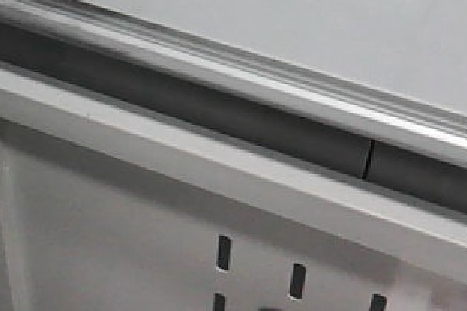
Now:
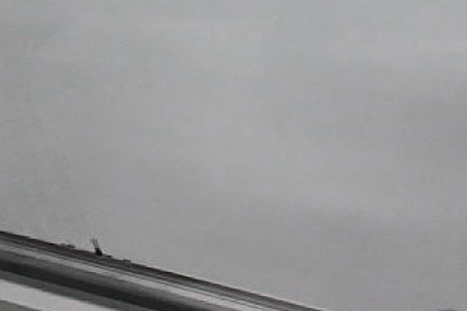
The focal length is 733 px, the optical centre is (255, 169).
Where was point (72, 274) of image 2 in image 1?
out of view
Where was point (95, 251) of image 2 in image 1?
out of view
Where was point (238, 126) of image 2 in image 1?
out of view
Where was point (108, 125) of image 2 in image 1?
out of view
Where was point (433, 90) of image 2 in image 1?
out of view
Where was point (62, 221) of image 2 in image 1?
out of view
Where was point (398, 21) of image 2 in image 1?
out of view
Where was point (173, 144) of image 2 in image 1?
out of view
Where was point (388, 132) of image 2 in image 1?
out of view
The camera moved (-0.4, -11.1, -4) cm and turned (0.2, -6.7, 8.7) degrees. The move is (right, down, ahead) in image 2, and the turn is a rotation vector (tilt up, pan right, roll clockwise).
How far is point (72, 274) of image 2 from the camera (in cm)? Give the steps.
Match in image 1: out of view, so can't triangulate
Estimated depth ≈ 38.6 cm
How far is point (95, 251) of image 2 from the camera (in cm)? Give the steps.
Match in image 1: out of view, so can't triangulate
Estimated depth ≈ 37.2 cm
